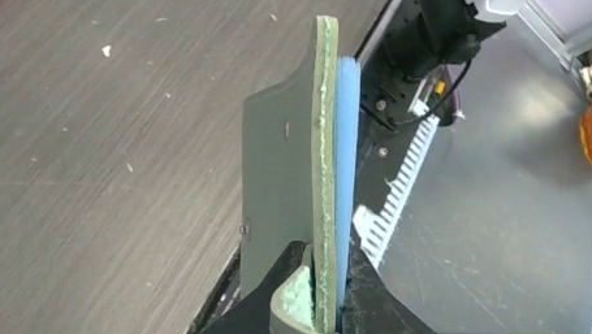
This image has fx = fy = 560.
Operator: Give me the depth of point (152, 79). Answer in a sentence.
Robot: The depth at point (152, 79) is 20.1 inches.
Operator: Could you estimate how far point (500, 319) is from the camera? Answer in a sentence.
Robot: The distance from the camera to point (500, 319) is 24.9 inches.
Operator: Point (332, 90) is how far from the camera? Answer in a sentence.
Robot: Point (332, 90) appears at a camera distance of 4.4 inches.
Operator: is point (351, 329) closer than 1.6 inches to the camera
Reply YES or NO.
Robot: NO
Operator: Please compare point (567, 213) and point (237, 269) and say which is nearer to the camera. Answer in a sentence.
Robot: Between point (567, 213) and point (237, 269), the one more in the foreground is point (237, 269).
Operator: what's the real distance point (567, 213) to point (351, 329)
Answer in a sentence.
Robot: A straight line from point (567, 213) to point (351, 329) would be 30.3 inches long.
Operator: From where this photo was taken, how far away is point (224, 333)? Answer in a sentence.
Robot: Looking through the camera, point (224, 333) is about 3.4 inches away.
